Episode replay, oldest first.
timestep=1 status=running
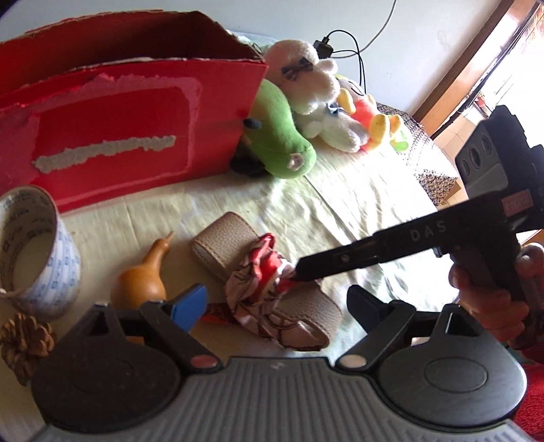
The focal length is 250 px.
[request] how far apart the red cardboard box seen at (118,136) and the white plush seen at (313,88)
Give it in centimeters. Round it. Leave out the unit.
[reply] 23
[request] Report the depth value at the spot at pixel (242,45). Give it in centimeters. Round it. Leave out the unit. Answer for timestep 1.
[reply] 18
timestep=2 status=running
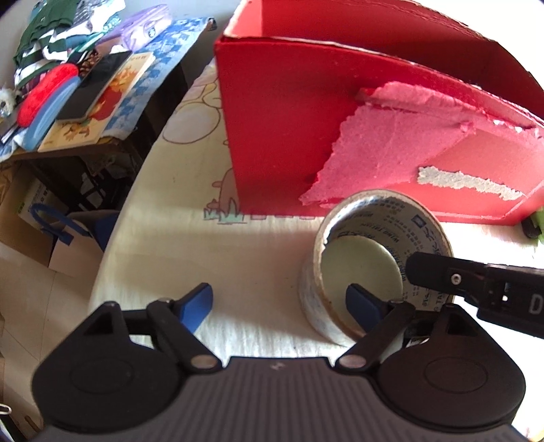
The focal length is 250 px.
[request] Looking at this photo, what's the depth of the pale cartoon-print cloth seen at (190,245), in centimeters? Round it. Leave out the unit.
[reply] 18
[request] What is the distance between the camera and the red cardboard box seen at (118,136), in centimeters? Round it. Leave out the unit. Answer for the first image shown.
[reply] 15
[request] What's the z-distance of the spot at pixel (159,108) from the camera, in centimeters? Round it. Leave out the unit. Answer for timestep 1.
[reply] 15
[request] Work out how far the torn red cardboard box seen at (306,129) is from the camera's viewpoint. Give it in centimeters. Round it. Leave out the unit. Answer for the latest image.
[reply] 11
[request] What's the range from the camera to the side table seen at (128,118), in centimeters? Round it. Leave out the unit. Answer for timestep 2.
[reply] 26
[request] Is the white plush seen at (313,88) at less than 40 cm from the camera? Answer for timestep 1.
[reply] yes
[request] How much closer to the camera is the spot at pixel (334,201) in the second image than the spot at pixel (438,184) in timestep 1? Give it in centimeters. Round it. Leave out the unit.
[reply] 80
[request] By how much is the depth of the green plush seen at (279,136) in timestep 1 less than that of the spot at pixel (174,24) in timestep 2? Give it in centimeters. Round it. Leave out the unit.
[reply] 15
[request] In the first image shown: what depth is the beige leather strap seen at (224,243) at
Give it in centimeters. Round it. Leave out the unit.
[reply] 18
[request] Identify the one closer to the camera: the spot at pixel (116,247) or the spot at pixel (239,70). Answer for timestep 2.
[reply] spot at pixel (239,70)
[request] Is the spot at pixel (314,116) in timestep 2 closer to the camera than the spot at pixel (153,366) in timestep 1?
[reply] no
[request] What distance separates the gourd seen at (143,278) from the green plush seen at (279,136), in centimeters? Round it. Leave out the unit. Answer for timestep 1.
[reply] 18
